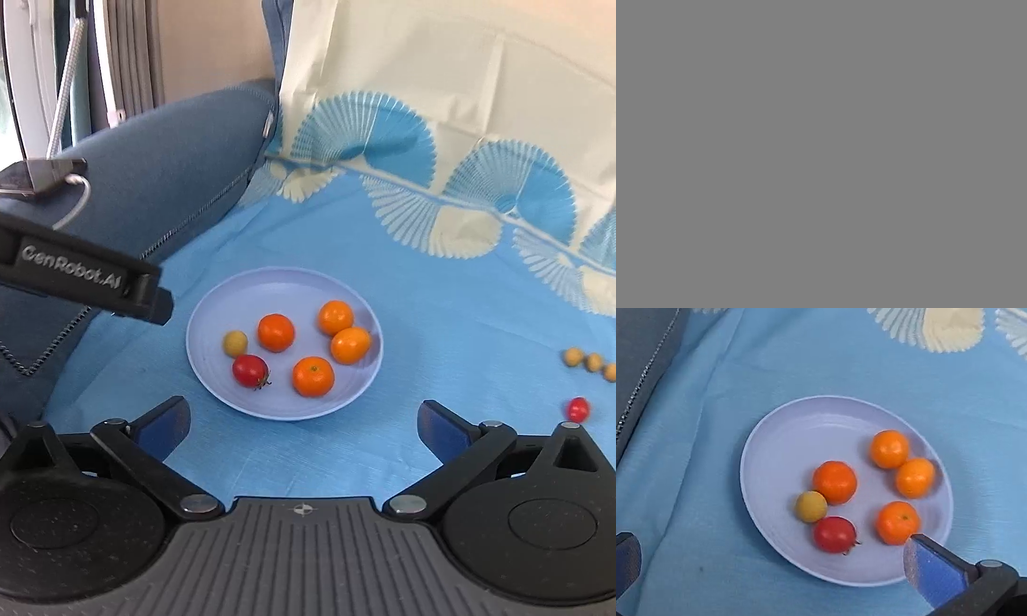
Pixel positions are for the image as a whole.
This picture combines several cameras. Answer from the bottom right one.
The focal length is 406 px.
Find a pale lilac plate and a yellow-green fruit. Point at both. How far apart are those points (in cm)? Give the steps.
Pale lilac plate: pixel (770, 452), depth ≈ 36.0 cm
Yellow-green fruit: pixel (811, 506), depth ≈ 32.1 cm
Gap across the image ≈ 5.4 cm
Depth gap = 36.0 - 32.1 = 3.9 cm
Distance = √(gap across the image² + depth gap²) = √(5.4² + 3.9²) = 6.7 cm
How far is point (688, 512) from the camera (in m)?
0.320
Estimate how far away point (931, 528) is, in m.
0.331
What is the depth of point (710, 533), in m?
0.312
